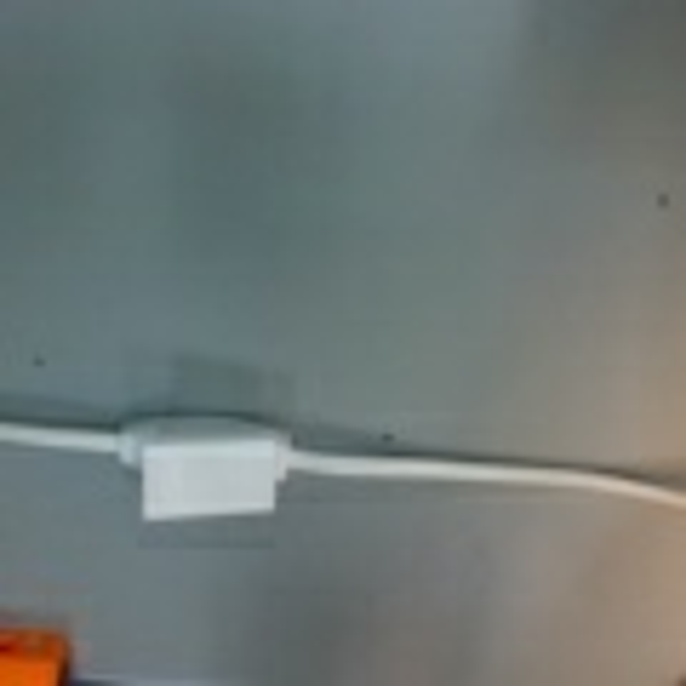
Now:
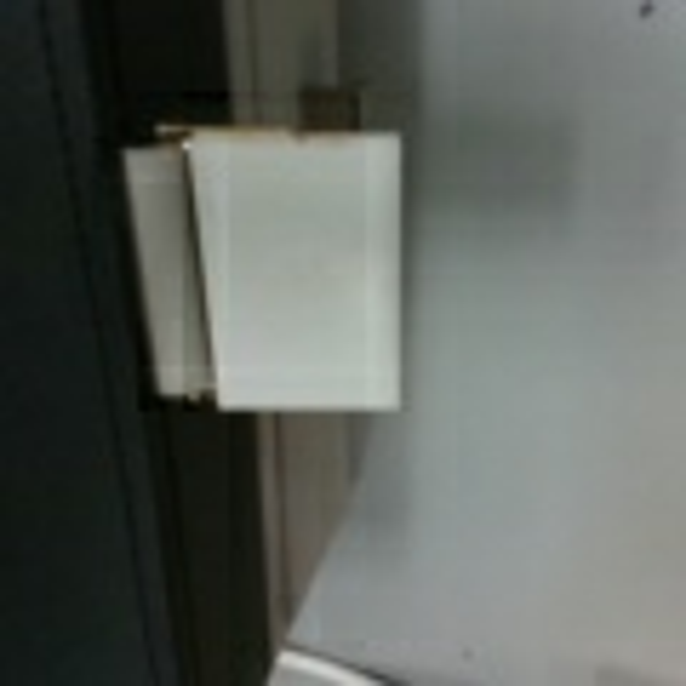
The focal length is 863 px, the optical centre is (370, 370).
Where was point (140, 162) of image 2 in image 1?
out of view
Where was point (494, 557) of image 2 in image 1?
[61, 242]
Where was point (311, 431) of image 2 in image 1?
out of view
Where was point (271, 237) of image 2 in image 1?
out of view
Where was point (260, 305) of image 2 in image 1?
out of view
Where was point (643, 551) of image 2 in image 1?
[208, 221]
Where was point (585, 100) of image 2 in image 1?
out of view
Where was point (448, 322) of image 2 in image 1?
out of view
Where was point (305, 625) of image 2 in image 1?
out of view
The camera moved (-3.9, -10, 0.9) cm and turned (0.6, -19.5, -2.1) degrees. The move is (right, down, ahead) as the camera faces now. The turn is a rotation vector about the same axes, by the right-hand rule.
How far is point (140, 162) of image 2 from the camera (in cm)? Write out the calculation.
In image 1: out of view, so can't triangulate
Estimated depth ≈ 13.0 cm
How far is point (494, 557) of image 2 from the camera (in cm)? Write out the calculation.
In image 1: (61, 242)
Lens distortion: small
With the camera's turn undone = (61, 242) rotated by (-0.6, 19.5, 2.1) degrees = (372, 253)
Shift in y = 253 − 557 = -304 px
Pixels from centre = 253 − 370 = -117 px
Depth = (focal length × move down − pixels from centre × move ahead) ÷ shift = (863 × (-10) − (-117) × 0.9) ÷ (-304) = (-8630 − (-105.3)) ÷ (-304) = -8524.7 ÷ (-304) = 28.0 cm
